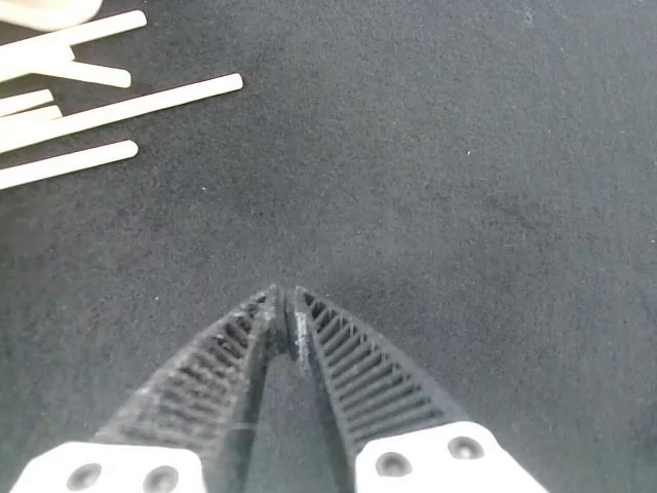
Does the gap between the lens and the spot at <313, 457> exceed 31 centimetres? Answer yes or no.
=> no
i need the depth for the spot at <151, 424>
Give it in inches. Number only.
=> 3.3
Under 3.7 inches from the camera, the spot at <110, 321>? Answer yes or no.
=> no
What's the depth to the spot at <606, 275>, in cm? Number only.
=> 20.6
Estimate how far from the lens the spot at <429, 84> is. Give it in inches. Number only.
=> 8.2
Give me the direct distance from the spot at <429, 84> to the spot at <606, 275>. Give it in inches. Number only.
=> 4.5
